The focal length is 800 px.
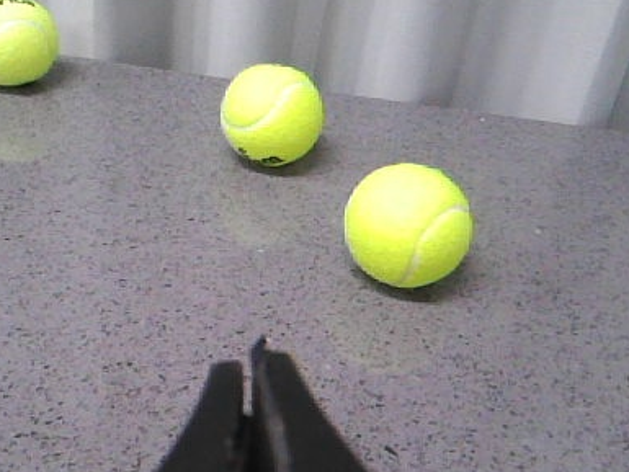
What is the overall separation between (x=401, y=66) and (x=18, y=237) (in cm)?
34.3

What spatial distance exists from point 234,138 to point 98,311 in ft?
0.550

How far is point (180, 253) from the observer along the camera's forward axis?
1.451 feet

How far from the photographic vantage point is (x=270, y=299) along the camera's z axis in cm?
42.1

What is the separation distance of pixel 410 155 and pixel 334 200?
9.2 centimetres

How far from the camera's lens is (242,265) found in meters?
0.443

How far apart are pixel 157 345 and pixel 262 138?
0.174 metres

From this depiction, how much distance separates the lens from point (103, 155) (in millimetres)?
517

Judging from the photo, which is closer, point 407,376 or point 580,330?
point 407,376

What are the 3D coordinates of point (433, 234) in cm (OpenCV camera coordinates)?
(5.9, -0.1, 41.2)

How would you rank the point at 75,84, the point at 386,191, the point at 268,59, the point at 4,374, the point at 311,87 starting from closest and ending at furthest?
the point at 4,374, the point at 386,191, the point at 311,87, the point at 75,84, the point at 268,59

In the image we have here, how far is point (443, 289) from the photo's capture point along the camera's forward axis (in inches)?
17.77

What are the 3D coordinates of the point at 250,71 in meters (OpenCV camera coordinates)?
(-0.041, -0.107, 0.516)

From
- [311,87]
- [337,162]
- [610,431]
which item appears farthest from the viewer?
[337,162]

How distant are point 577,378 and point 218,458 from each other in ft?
1.159

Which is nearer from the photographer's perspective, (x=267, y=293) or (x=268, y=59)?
(x=267, y=293)

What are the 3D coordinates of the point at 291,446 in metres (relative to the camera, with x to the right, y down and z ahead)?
(-0.003, 0.023, 0.088)

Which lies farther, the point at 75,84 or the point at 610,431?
the point at 75,84

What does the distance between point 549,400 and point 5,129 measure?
14.77 inches

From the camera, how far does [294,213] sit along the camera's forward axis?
0.494 metres

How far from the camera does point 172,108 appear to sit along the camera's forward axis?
1.936 feet

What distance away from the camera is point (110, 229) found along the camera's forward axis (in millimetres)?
451

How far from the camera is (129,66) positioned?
644mm
